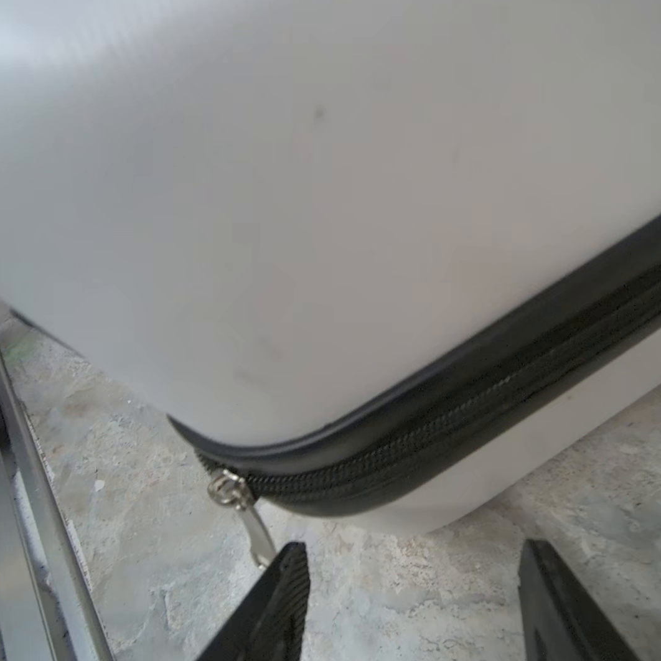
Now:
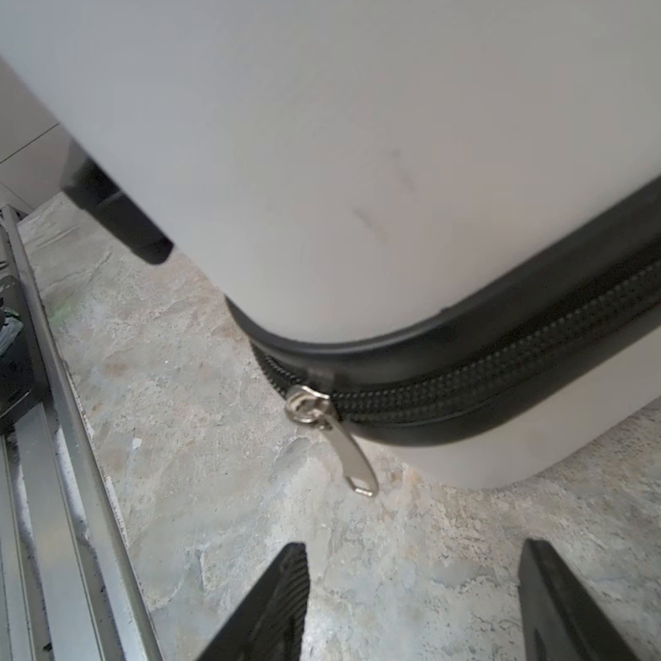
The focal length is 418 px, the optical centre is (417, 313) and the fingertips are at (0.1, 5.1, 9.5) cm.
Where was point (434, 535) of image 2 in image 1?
[386, 564]
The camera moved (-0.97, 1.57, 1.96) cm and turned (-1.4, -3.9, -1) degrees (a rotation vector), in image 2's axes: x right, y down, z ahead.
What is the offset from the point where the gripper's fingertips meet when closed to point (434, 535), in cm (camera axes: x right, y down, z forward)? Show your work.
In image 1: (386, 564)
Lens distortion: small
With the camera's turn undone = (386, 564) rotated by (1.4, 3.9, 1) degrees = (411, 549)
Shift in x = 411 - 434 = -23 px
Pixels from centre = 411 - 417 = -6 px
Depth = (focal length * move right - pixels from centre * move ahead) / shift = (418 * (-0.97) - (-6) * 1.96) / (-23) = (-405.46 - (-11.76)) / (-23) = -393.7 / (-23) = 17.1 cm
Right of the camera ≈ 0.7 cm
Down from the camera ≈ 8.5 cm
From the fingertips = (right, down, depth) - fingertips = (0.7, 8.5, 17.1) - (0.1, 5.1, 9.5) = (0.6, 3.4, 7.6) cm
Between the fingers? no
